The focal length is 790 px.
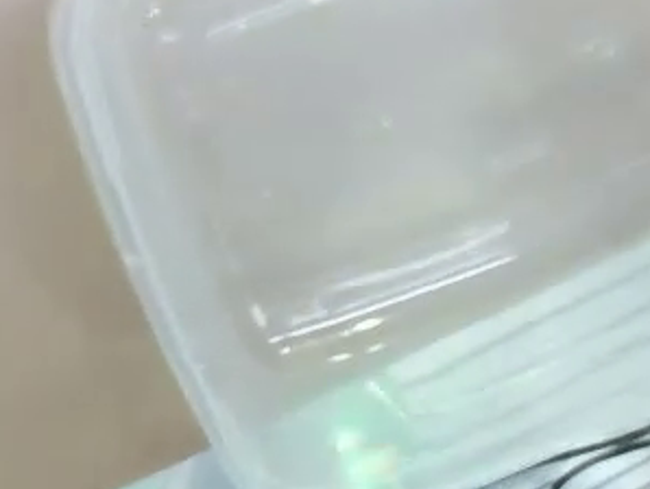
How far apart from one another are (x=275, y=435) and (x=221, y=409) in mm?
37

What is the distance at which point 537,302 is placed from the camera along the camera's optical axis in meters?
0.379

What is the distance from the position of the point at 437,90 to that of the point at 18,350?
0.208 m

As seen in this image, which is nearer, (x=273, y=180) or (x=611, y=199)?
(x=273, y=180)

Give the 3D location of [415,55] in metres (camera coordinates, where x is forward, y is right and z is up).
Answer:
(0.323, 0.038, 0.079)

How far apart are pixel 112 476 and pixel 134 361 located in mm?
61

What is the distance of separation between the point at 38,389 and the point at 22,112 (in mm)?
119

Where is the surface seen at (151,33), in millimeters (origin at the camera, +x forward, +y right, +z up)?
(293, -66, 82)

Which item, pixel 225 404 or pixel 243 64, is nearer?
pixel 243 64

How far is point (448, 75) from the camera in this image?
329 mm

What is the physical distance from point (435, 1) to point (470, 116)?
0.053 meters

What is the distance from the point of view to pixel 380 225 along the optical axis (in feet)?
1.123

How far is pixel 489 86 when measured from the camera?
33.5 cm

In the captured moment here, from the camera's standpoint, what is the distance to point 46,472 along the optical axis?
336 millimetres

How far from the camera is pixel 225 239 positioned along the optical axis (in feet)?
1.068

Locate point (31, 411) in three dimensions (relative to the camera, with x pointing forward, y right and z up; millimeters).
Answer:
(325, -129, -72)

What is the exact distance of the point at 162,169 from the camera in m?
0.310

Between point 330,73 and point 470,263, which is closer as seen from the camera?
point 330,73

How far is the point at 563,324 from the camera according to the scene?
39.3cm

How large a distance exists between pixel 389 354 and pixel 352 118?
0.366ft

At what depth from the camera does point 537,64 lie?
0.338 m
